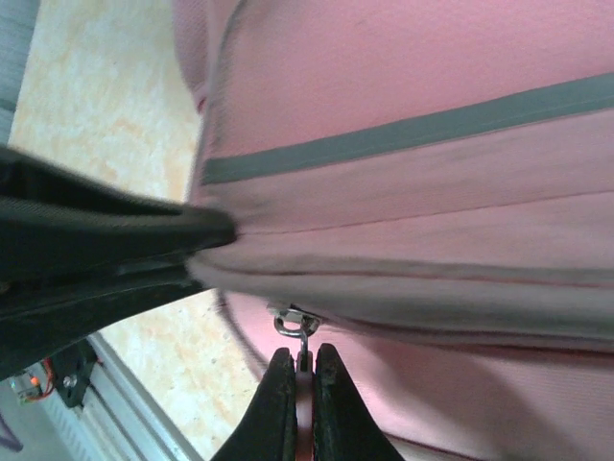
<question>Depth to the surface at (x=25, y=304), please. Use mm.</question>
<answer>81 mm</answer>
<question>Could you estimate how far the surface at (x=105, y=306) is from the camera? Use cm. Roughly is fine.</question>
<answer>9 cm</answer>
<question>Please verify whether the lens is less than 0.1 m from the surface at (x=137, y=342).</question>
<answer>Nope</answer>
